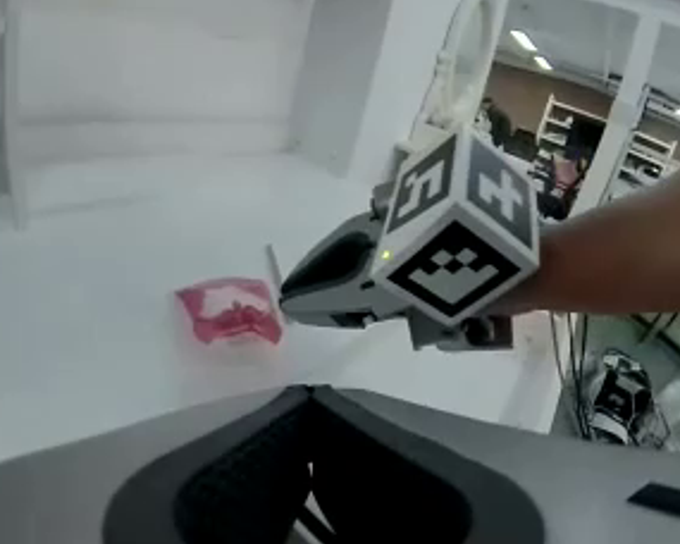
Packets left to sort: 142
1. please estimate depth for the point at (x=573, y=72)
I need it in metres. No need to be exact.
4.3 meters.
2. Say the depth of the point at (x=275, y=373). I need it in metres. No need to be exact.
0.3 meters.
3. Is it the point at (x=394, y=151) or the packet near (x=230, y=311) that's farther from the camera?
The point at (x=394, y=151).
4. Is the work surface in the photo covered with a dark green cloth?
No, the work surface is plain white.
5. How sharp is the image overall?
Somewhat soft and blurry
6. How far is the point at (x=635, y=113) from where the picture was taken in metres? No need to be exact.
2.8 meters.
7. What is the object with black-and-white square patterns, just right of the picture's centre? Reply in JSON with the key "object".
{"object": "cube with black-and-white markers"}
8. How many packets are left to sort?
142 packets
